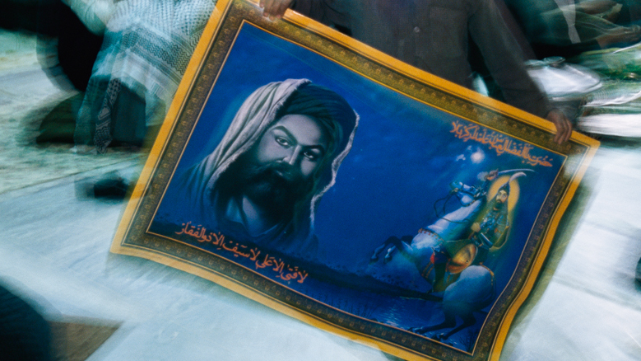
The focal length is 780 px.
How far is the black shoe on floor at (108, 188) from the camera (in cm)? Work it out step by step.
Opposite edges: (91, 188), (131, 188)
Physical size ≈ 17.2 cm
Size in the image = 131 − 91 = 40 px
Distance = focal length × physical size / size in the image = 780 × 17.2 / 40 = 335.4 cm
